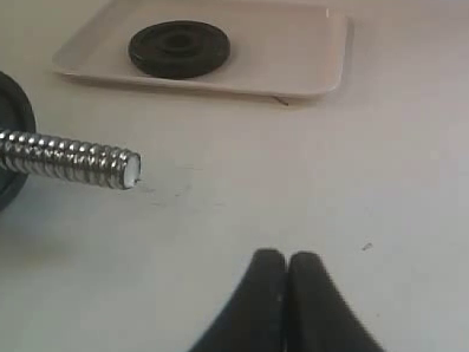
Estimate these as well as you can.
| distance from camera to the tray seen at (x=278, y=53) | 55.3 cm |
